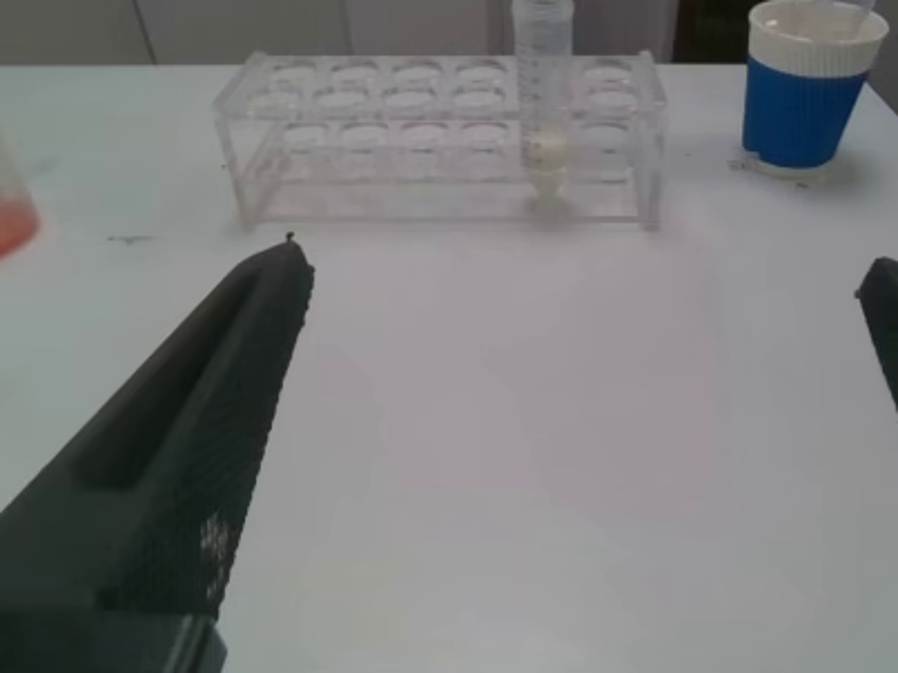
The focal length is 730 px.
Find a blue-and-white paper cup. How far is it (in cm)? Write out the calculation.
Position in the image: (805, 72)
Endpoints: (749, 75), (855, 100)
Span in the image = √((855 - 749)² + (100 - 75)²) = 109 px
Real span ≈ 6.3 cm
Depth = focal length · real span / span in the image = 730 · 6.3 / 109 = 42.2 cm
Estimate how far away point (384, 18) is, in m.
1.258
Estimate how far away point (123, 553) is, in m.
0.069
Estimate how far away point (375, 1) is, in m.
1.255
